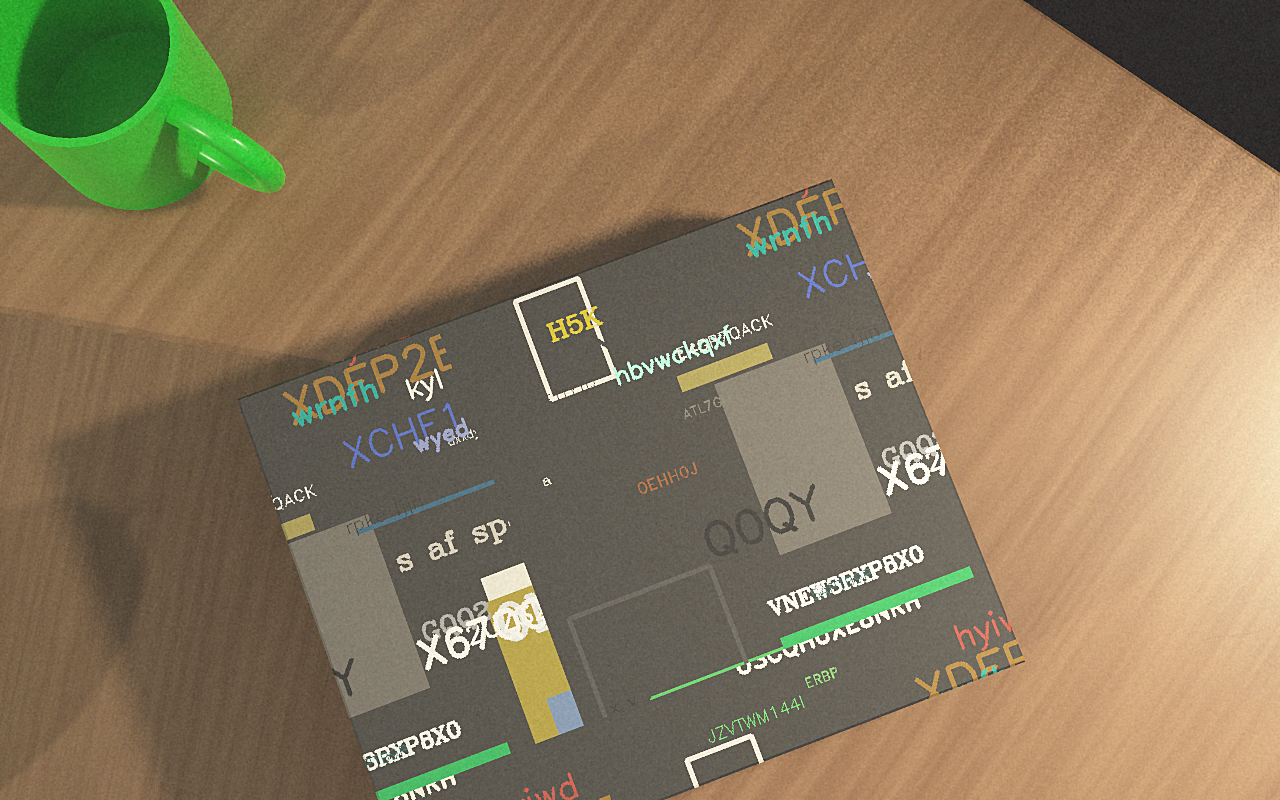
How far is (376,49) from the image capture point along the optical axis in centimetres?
76.8

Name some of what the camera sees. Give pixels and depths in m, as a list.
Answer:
- mug [105, 84]: 0.763 m

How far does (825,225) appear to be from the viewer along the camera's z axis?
2.274 feet

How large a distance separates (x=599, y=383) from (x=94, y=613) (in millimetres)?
203

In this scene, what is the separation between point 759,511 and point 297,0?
26.3cm

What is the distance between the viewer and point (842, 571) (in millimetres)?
677

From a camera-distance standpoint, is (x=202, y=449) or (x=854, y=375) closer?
(x=854, y=375)

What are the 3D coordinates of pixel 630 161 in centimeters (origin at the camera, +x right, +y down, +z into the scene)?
(-0.3, -8.7, 76.2)

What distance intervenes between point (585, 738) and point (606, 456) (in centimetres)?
9.1

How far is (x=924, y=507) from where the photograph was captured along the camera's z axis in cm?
67.9

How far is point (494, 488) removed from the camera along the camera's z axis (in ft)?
2.235

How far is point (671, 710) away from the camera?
26.40 inches

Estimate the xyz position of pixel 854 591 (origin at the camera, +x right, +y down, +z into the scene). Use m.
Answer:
(0.069, 0.062, 0.676)

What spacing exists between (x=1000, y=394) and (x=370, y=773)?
0.851 feet

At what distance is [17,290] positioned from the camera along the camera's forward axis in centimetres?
75.6

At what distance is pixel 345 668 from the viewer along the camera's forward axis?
2.209ft

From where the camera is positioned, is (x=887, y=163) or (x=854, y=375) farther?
(x=887, y=163)
